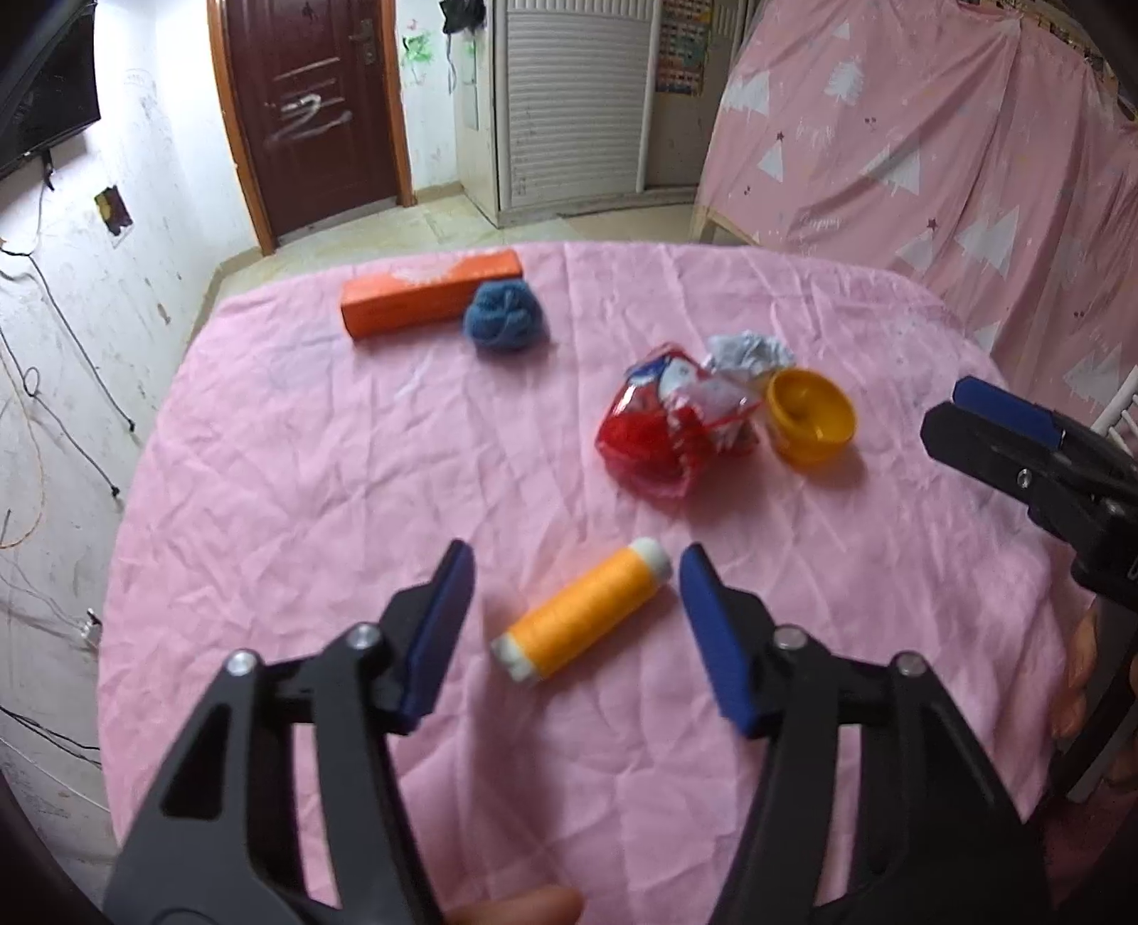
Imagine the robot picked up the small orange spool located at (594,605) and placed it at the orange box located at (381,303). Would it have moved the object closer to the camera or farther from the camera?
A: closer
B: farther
B: farther
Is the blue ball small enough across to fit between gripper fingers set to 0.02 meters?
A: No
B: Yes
A: No
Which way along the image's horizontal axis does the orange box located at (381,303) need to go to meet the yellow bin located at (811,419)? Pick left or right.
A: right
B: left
A: right
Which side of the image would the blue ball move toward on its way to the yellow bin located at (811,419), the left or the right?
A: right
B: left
A: right
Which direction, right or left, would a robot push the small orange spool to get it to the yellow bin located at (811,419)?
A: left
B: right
B: right
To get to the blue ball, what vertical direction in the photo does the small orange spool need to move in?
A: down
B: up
B: up
